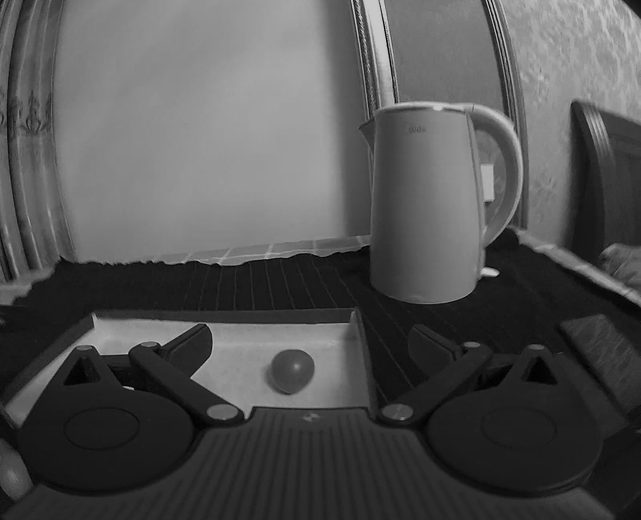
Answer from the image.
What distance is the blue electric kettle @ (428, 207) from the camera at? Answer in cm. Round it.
31 cm

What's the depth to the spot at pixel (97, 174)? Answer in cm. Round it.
86 cm

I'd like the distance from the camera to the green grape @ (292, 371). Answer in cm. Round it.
21 cm

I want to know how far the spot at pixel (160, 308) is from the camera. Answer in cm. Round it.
37 cm

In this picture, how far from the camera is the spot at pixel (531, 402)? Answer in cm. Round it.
5 cm

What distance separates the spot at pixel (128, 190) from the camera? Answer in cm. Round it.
86 cm

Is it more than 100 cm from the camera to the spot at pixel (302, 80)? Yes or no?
no

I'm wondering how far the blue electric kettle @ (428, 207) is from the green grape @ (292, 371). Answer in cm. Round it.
22 cm

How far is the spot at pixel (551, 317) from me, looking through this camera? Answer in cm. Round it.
24 cm

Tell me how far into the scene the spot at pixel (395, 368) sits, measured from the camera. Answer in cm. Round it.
23 cm

